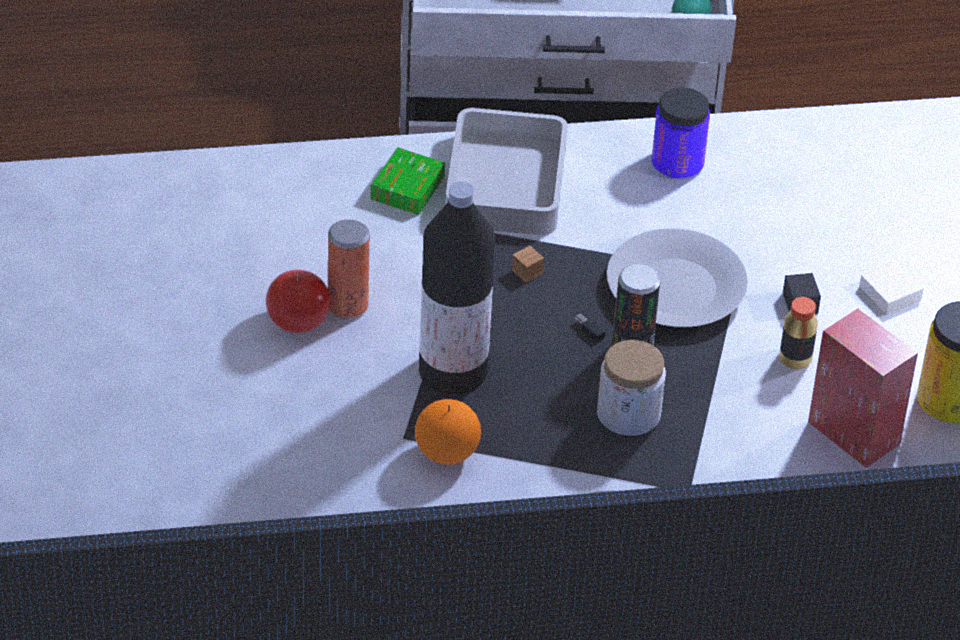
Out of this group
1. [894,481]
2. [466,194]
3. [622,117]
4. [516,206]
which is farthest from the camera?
[622,117]

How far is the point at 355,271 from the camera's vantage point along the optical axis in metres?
3.97

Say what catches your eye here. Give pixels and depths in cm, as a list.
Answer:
- can (636,304): 391.0 cm

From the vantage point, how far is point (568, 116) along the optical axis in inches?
216.42

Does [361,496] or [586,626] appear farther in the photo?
[361,496]

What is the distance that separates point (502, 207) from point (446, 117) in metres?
1.37

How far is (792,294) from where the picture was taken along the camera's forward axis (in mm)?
4046

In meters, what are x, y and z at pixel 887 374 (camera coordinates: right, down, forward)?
(0.492, 0.066, 3.769)

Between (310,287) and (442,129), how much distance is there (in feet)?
4.61

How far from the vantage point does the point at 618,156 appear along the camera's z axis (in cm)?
427.2

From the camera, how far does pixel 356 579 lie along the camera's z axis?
345.8 centimetres

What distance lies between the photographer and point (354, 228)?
3957 mm

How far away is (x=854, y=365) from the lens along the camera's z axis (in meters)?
3.80

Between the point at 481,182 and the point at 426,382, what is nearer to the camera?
the point at 426,382

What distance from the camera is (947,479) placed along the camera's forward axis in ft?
11.43

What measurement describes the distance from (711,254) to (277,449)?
66.0cm

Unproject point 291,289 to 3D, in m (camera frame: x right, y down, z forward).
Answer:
(-0.239, -0.039, 3.961)

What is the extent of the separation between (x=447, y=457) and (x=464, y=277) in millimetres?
222
